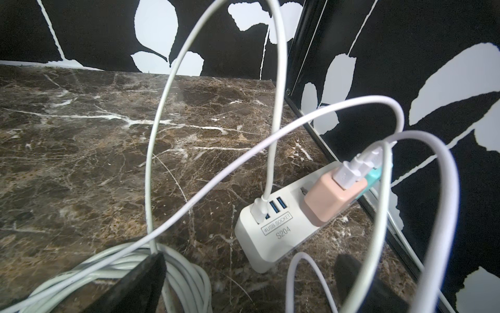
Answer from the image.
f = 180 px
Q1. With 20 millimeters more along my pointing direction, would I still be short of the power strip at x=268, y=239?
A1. Yes

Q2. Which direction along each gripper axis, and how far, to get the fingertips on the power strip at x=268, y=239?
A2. 1.7 centimeters to the right, then 3.4 centimeters down, then 4.1 centimeters forward

